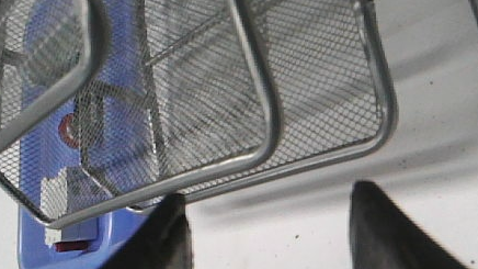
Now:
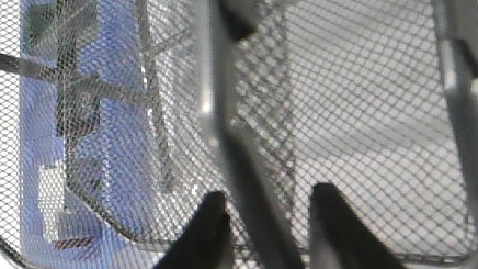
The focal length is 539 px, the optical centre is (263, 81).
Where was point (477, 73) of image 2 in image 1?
out of view
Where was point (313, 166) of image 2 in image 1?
hidden
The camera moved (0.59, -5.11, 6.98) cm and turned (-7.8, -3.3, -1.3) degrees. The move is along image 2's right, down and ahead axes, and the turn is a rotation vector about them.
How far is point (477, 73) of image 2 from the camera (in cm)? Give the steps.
Same point in image 1: out of view, so can't triangulate
Estimated depth ≈ 10.9 cm
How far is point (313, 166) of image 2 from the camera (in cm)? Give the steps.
Same point in image 1: hidden, so can't triangulate
Estimated depth ≈ 24.6 cm
